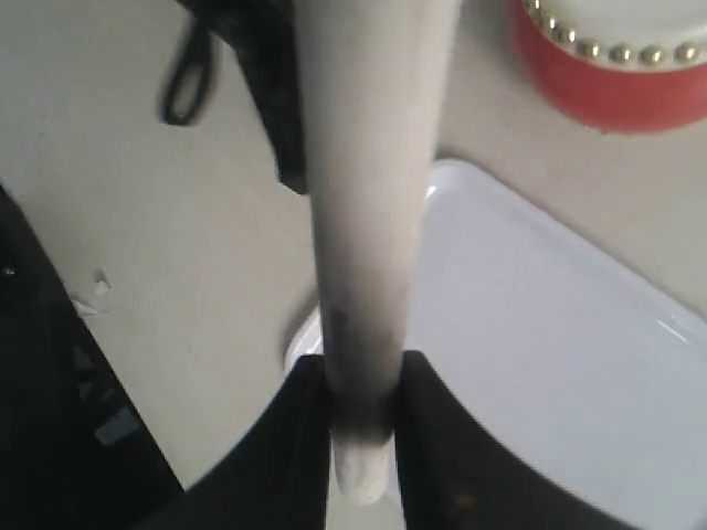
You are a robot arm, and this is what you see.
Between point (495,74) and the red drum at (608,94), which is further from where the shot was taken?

point (495,74)

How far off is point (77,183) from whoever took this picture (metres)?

roughly 0.490 metres

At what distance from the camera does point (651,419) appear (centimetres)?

roughly 30.4 centimetres

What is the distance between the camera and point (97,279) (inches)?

roughly 18.5 inches

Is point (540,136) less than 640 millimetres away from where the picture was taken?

yes

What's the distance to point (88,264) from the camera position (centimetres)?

roughly 47.6 centimetres

